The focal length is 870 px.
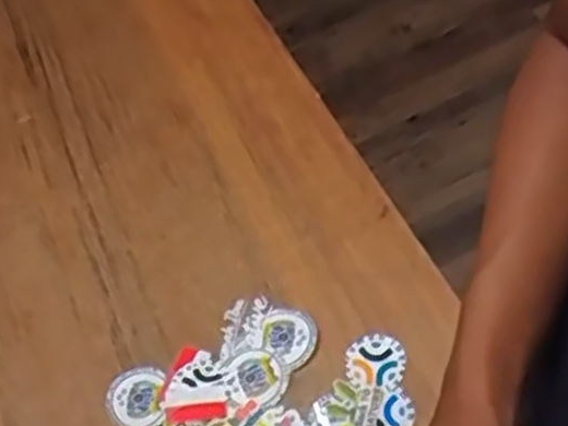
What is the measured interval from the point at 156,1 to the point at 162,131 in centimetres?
18.8

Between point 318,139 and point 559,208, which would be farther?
point 318,139

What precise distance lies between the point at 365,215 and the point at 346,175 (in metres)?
0.054

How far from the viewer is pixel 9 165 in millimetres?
936

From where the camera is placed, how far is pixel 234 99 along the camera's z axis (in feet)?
3.114

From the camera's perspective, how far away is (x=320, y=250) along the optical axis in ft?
2.747

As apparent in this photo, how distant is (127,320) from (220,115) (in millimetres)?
251

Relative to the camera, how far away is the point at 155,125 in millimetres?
943

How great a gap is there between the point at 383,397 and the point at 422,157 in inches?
42.78

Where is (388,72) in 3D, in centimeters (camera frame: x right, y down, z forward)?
(23.2, -31.3, 192.3)

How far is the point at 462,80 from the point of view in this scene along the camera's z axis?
1.883 metres

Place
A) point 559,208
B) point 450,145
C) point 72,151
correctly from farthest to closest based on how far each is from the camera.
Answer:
point 450,145, point 72,151, point 559,208

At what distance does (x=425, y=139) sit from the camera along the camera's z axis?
1.812m

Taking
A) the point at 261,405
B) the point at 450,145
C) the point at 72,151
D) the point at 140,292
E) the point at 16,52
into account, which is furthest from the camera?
the point at 450,145

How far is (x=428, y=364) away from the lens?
765 mm

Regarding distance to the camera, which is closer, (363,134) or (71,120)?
(71,120)

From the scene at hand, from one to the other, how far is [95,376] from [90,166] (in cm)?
23.8

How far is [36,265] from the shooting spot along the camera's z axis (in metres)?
0.871

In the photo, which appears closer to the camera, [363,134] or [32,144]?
[32,144]

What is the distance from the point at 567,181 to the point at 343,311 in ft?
1.153

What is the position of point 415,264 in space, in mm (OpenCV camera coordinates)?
(123, 48, 806)

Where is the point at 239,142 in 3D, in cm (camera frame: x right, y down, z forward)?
(-4.7, -7.5, 92.0)

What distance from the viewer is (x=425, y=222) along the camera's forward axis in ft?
5.595
